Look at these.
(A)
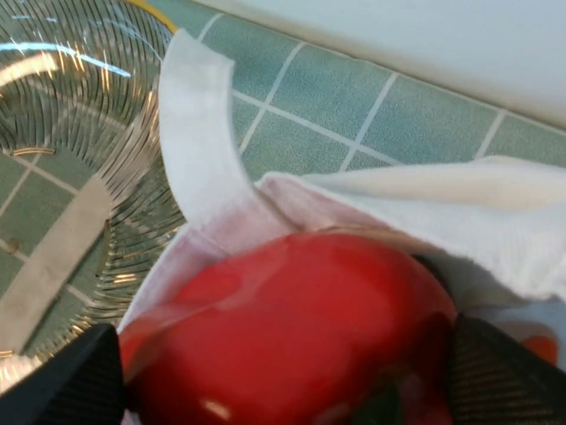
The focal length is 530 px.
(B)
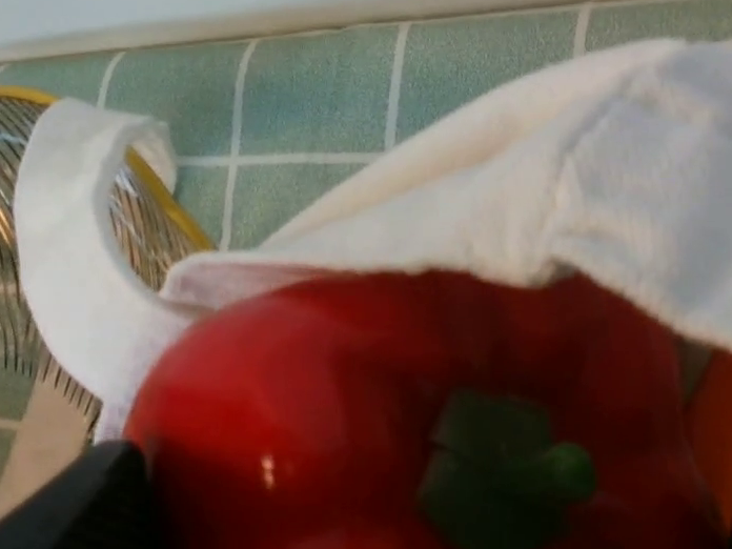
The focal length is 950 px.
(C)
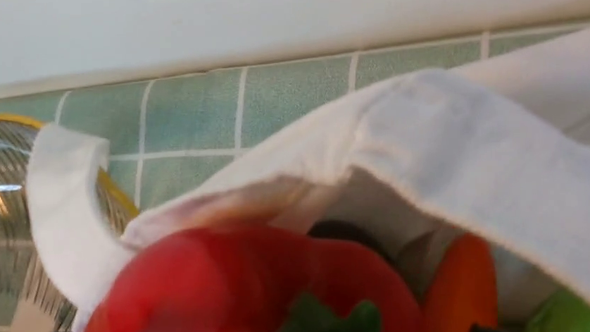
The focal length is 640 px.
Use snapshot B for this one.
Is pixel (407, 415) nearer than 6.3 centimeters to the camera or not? No
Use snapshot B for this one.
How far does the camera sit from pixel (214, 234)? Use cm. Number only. 25.8
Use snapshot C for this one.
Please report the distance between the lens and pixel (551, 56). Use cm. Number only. 21.2
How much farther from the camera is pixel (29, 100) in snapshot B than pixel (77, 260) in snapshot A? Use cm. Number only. 3.8
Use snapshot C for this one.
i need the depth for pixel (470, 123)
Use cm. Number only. 14.6
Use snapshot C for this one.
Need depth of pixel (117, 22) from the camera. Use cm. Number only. 25.3
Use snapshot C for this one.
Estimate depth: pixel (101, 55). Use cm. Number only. 28.1
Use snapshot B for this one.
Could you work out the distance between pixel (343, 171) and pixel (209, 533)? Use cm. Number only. 15.7
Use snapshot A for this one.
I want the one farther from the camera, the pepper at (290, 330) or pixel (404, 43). pixel (404, 43)
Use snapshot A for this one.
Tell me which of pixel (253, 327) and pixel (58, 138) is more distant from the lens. pixel (58, 138)
